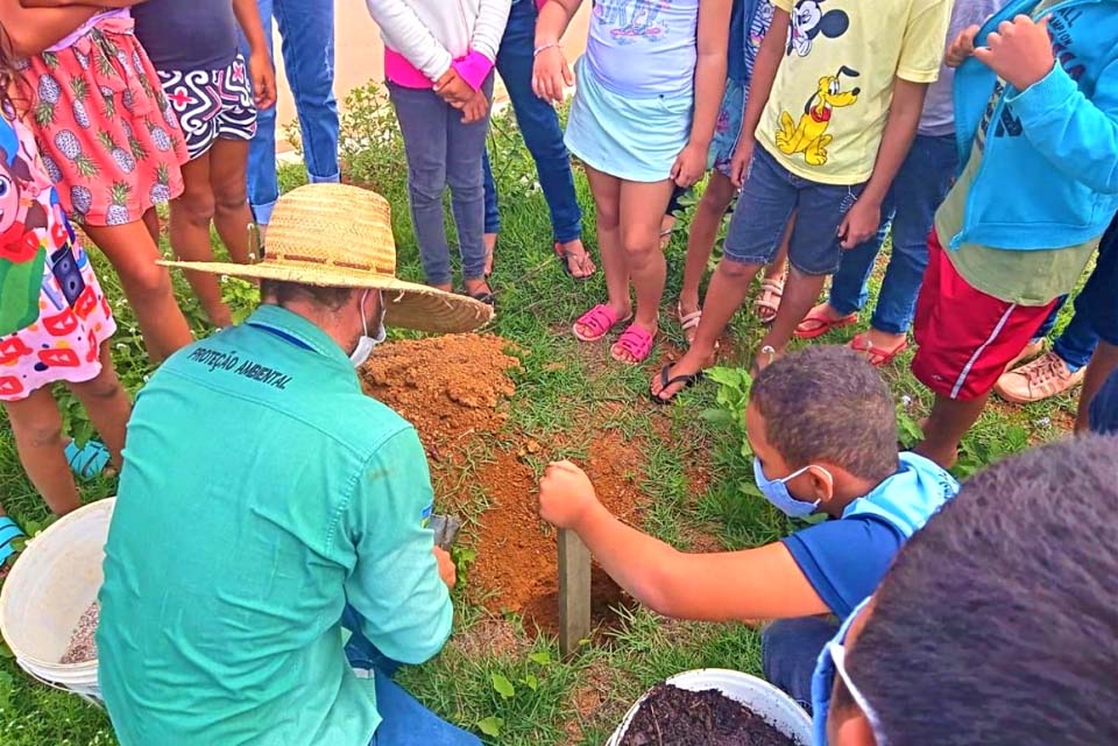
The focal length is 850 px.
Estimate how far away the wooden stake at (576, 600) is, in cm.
215.6
